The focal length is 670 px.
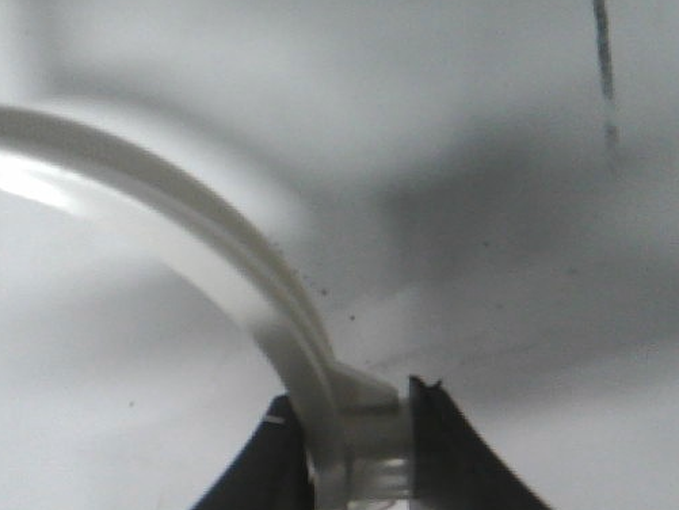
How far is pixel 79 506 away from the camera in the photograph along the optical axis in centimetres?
15.6

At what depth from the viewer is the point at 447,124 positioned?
13.1 centimetres

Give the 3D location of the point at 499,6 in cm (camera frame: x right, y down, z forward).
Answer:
(3.0, -4.6, 12.4)

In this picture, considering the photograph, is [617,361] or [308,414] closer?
[308,414]

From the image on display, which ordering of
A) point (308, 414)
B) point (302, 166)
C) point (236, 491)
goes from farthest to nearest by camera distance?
1. point (302, 166)
2. point (308, 414)
3. point (236, 491)

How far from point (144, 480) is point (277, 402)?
6.4 centimetres

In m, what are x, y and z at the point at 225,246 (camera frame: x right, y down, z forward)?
(-0.016, -0.001, 0.096)

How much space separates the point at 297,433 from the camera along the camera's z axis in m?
0.098

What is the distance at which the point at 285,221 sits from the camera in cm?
13.6

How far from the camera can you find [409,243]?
139mm

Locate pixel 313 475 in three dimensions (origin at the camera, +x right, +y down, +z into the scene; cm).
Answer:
(-0.4, 3.4, 10.4)

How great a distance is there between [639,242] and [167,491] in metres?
0.120

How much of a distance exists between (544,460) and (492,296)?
47mm

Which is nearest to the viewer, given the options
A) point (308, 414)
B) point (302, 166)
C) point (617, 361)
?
point (308, 414)

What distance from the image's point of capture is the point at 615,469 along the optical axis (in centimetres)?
16.5

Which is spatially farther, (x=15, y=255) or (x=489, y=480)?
(x=15, y=255)

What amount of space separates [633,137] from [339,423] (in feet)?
0.274

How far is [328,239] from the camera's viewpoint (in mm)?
138

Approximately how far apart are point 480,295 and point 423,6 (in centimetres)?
6.0

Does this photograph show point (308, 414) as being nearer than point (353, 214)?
Yes

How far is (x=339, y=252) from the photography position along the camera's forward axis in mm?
139

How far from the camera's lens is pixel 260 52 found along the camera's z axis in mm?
124
